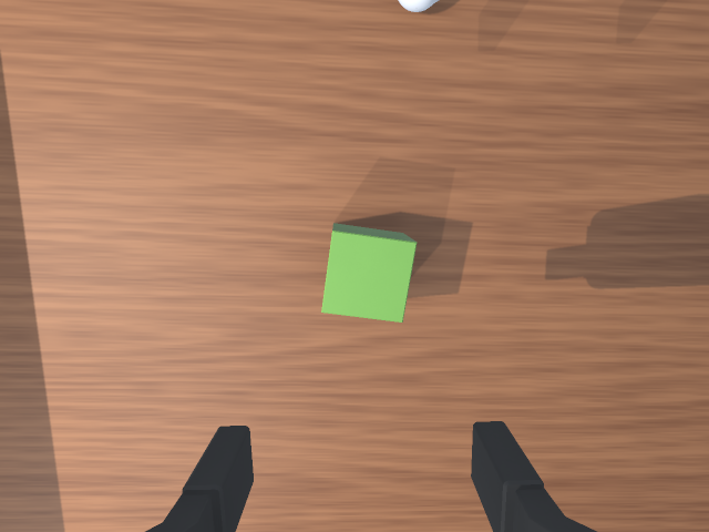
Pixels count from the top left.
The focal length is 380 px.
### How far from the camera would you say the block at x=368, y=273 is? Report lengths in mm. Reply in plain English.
Around 184 millimeters.

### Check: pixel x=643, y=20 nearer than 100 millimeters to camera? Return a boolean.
False

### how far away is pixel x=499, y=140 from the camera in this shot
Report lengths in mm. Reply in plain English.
Close to 214 millimeters.

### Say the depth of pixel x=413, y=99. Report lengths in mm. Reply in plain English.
About 208 millimeters from the camera.

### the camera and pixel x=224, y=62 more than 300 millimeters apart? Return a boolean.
False

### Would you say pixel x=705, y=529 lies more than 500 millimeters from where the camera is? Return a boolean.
False

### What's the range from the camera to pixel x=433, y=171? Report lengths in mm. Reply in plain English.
Roughly 216 millimeters from the viewpoint.

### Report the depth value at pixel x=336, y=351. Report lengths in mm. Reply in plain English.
Approximately 235 millimeters.

